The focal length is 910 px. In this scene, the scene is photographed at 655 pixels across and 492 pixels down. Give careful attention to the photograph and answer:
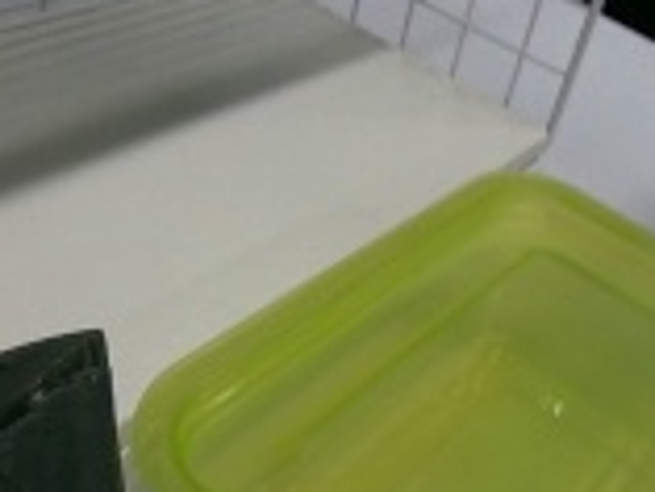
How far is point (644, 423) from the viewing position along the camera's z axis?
0.245m

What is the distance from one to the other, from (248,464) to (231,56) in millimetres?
176

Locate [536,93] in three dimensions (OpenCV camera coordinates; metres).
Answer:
(0.091, -0.066, 0.392)

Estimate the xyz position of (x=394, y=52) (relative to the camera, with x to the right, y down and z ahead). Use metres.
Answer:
(0.029, -0.077, 0.374)

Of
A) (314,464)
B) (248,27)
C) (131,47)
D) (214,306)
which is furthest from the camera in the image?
(248,27)

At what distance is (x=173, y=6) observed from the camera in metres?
0.364

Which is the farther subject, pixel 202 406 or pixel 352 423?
pixel 352 423

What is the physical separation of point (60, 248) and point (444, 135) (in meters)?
0.144

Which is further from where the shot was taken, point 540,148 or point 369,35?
point 369,35

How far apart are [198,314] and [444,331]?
7.1 cm

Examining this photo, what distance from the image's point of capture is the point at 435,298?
0.261m

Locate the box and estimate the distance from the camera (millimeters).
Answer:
(494,464), 227 millimeters

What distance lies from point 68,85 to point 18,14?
1.76 inches

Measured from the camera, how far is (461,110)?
1.138 ft

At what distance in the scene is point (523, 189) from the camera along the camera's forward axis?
0.242m

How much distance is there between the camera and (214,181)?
280 millimetres

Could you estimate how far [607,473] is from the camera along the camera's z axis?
230mm

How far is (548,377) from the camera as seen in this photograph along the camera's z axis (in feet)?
0.832
